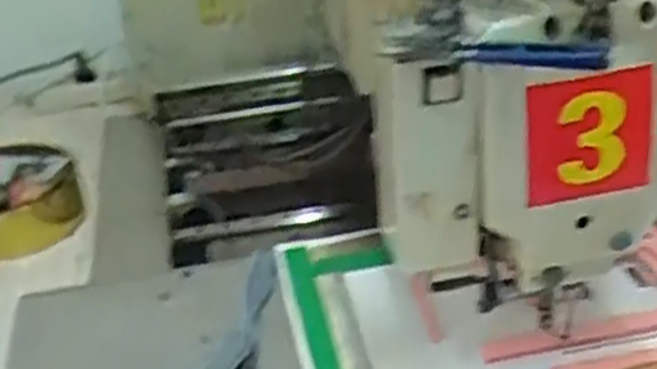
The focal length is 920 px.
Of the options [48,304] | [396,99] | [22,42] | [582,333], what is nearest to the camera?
[396,99]

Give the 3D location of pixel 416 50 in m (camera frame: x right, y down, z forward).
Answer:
(0.043, -0.066, 0.449)

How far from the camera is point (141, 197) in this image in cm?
83.9

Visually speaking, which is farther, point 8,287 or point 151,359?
point 8,287

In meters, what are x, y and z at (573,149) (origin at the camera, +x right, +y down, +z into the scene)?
(0.126, -0.018, 0.472)

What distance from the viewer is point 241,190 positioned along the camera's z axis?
0.843m

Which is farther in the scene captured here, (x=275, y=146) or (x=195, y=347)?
(x=275, y=146)

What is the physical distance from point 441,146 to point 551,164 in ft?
0.198

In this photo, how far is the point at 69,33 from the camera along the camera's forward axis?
121.2cm

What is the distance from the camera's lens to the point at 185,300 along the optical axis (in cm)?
67.1

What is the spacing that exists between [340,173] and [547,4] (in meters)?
0.440

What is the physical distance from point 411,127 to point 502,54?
60 millimetres

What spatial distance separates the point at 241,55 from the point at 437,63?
1.545 ft

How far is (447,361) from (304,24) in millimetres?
328

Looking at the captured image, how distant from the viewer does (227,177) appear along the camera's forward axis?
86.2cm

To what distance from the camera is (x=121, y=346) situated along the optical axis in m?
0.631

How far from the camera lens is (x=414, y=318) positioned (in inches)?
24.96

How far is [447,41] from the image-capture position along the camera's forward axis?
0.461 metres

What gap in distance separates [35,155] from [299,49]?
24.9 centimetres

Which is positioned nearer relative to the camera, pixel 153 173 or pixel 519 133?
pixel 519 133

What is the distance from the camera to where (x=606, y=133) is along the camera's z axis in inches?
18.52

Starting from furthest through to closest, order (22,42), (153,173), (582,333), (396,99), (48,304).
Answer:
(22,42) → (153,173) → (48,304) → (582,333) → (396,99)

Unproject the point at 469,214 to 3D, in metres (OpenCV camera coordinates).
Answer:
(0.075, 0.016, 0.486)
